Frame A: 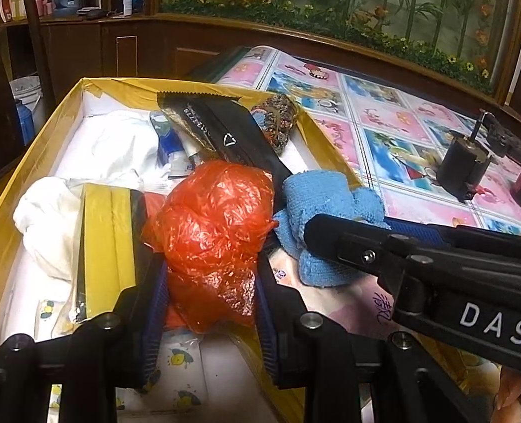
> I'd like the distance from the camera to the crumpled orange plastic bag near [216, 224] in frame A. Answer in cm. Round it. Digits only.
11
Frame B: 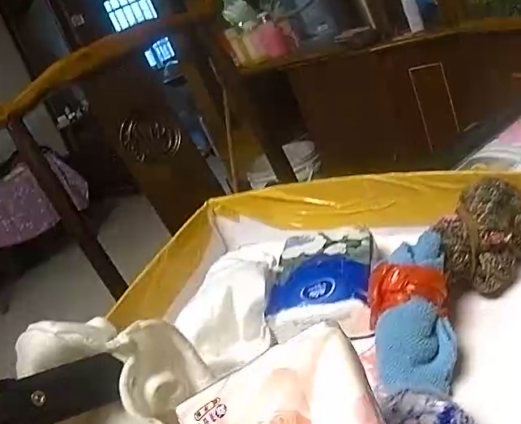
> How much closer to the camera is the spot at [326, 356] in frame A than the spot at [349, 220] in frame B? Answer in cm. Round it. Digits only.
25
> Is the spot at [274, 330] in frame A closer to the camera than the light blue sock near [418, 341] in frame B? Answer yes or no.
yes
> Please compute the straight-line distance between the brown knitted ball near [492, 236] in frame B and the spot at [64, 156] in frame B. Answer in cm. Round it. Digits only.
442
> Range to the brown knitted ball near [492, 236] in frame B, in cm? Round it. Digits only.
22
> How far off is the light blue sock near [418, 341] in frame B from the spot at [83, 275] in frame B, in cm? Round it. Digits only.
306
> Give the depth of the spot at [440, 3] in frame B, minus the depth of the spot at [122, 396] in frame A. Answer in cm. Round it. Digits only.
124
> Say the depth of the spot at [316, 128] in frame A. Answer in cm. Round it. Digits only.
28
